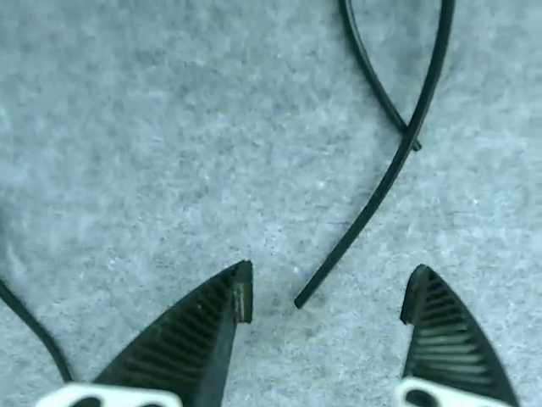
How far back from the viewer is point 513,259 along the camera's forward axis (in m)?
0.155

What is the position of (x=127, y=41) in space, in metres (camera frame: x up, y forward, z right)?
(0.052, 0.122, -0.049)

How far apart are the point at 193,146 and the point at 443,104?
3.43 inches

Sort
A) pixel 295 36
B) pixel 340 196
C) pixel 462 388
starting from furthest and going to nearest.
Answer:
pixel 340 196 > pixel 295 36 > pixel 462 388

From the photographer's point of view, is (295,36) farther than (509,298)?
No

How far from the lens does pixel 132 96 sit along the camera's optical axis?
0.423 feet

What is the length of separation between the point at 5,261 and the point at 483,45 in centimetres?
19.5

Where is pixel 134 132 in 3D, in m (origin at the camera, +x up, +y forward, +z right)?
(0.025, 0.134, -0.051)

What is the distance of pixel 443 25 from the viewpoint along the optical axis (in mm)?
110

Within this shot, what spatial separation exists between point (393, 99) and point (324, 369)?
12.6 cm

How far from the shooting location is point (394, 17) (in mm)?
118

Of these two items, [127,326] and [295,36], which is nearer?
[295,36]

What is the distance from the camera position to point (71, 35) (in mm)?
121

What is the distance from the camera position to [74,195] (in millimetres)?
144

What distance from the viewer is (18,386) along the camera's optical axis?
0.188 meters

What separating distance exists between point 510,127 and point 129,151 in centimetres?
13.3

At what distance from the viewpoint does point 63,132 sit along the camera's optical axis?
5.28 inches

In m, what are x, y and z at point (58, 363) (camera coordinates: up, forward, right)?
(-0.074, 0.178, -0.104)

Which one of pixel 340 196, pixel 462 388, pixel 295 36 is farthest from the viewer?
pixel 340 196

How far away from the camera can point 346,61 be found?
4.87 inches

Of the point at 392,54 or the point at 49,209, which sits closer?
the point at 392,54

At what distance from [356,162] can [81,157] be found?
99 millimetres

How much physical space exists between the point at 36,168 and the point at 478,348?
15.1 centimetres
